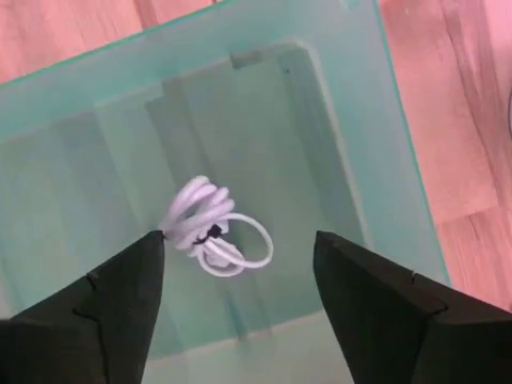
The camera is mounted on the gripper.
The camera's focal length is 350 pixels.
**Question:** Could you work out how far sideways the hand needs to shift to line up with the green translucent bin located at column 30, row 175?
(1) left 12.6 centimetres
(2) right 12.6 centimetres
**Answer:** 1

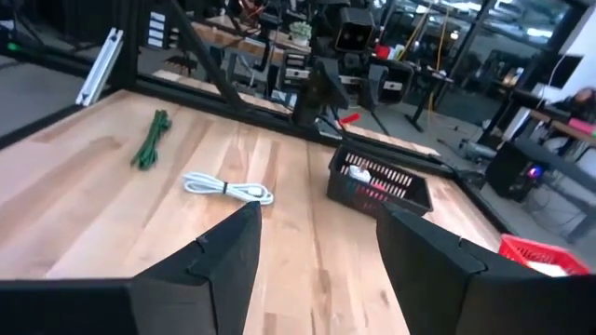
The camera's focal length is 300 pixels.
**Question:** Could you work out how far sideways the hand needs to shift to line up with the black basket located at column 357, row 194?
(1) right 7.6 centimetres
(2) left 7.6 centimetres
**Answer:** 1

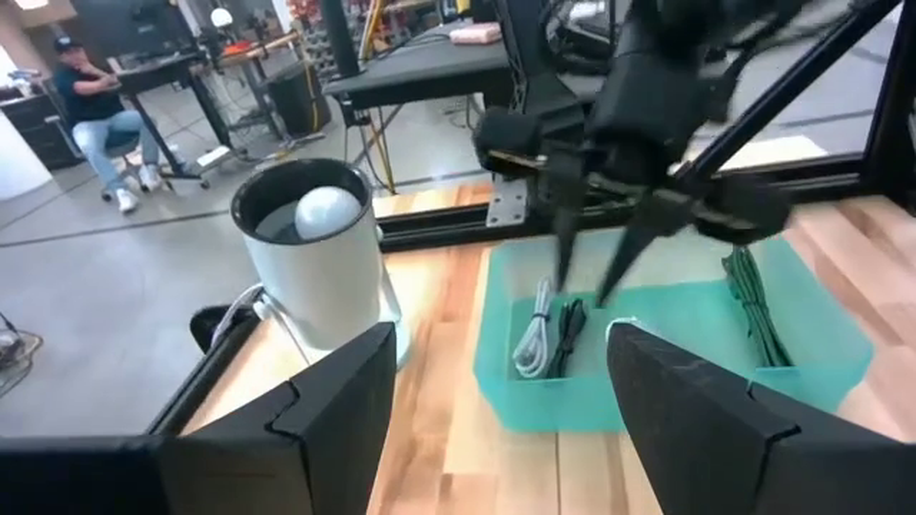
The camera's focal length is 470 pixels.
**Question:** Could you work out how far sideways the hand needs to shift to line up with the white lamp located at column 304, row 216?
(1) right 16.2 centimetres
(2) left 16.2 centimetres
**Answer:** 2

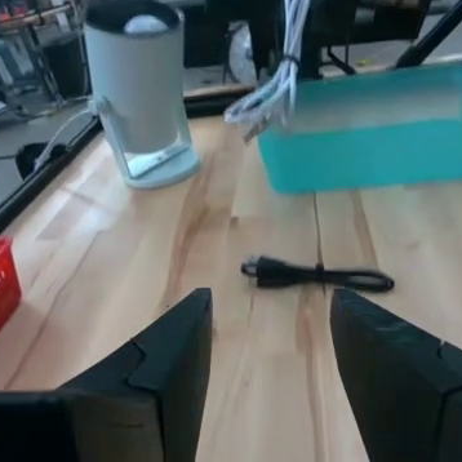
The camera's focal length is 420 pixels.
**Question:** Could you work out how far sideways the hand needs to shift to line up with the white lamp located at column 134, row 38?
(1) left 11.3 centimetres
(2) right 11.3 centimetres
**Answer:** 1

